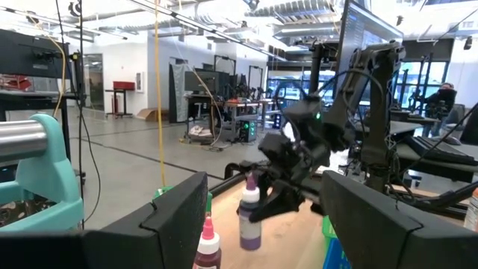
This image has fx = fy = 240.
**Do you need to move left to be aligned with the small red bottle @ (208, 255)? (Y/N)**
Y

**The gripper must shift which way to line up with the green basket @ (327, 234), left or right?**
It's right for the green basket @ (327, 234).

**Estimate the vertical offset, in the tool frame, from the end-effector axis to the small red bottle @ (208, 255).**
Go 17.1 centimetres down.

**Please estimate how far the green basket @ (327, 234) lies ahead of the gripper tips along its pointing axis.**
Looks like 21.2 centimetres.

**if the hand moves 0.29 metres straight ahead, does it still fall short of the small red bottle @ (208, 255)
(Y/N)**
N

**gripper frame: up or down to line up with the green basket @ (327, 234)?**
The gripper should go down.

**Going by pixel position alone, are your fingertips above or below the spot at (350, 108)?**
The fingertips appear below the spot at (350, 108) in the picture.

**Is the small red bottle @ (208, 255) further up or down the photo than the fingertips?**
In the photo, the small red bottle @ (208, 255) appears further down.

